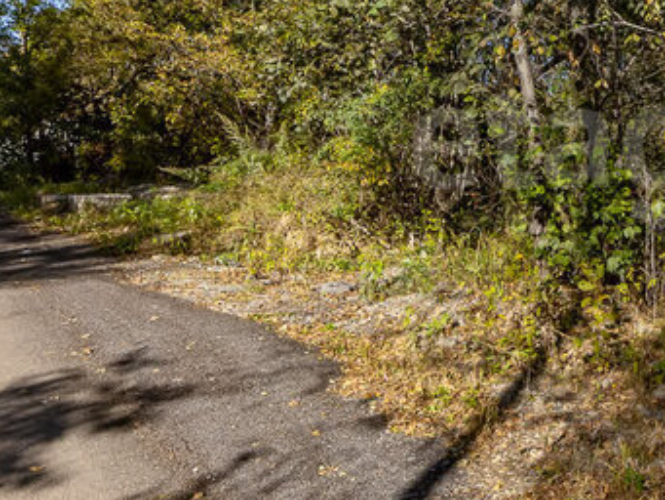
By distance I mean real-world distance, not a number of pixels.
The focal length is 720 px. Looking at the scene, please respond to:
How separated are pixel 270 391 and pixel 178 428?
772mm

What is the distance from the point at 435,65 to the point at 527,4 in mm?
1461

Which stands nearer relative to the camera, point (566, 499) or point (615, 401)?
point (566, 499)

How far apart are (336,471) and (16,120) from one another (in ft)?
64.5

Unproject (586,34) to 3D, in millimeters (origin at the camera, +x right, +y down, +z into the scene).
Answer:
(2350, -2027, 6324)

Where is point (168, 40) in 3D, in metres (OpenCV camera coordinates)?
(-2.87, -4.20, 16.09)

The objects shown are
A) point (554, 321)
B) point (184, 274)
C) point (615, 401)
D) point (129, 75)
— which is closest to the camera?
point (615, 401)

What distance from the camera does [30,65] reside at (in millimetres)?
21386

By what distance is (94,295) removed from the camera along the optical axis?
31.5 feet

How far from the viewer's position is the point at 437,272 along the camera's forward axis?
780 centimetres

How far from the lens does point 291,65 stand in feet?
27.4

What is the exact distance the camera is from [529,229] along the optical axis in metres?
6.83

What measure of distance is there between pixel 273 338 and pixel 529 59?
3604 millimetres

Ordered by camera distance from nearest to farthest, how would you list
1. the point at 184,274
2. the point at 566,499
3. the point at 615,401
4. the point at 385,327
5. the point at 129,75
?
the point at 566,499 < the point at 615,401 < the point at 385,327 < the point at 184,274 < the point at 129,75

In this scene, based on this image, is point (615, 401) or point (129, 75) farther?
point (129, 75)

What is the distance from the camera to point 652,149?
5.93m

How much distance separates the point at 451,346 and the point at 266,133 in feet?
29.7

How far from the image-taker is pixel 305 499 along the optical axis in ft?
14.6

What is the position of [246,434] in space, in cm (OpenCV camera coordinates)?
(-47, 124, 541)

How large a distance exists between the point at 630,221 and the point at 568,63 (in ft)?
5.72

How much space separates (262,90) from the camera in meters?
13.0

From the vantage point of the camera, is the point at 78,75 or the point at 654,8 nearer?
the point at 654,8

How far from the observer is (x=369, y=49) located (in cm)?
758
